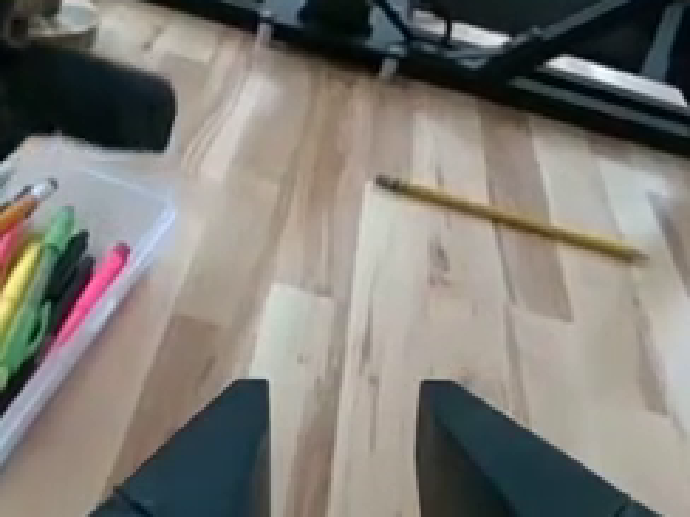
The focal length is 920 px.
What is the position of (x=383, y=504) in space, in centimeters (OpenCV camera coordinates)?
(1.5, 10.3, 38.3)

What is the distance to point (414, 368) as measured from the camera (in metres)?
0.465

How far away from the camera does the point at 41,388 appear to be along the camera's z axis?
34.3 centimetres

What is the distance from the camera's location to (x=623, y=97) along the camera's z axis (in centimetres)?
83.8

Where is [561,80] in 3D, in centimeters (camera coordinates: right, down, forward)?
(18.9, -15.7, 82.9)

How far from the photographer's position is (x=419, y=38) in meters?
0.797

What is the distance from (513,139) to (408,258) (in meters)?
0.234

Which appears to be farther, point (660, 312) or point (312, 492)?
point (660, 312)

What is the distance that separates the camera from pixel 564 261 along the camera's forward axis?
1.964 feet

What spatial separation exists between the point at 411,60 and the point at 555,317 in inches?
12.62

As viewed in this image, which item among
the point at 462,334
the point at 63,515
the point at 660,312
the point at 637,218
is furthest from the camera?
the point at 637,218

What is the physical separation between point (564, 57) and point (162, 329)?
21.93 inches

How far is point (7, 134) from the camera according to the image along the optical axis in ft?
1.019

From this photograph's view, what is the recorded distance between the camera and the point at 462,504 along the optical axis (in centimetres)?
8.7

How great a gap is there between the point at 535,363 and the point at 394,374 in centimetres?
8.8

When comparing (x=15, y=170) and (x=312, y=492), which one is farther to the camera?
(x=15, y=170)

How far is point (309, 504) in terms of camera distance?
37.1 centimetres

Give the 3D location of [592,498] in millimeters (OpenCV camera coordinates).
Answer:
(20, 20, 76)

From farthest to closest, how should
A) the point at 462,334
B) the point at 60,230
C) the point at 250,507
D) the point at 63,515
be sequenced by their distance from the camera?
the point at 462,334
the point at 60,230
the point at 63,515
the point at 250,507

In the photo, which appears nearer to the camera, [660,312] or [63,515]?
[63,515]

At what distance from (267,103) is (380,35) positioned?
0.524 feet

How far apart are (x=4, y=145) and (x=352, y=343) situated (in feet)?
0.689

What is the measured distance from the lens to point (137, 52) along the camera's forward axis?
68.1 cm
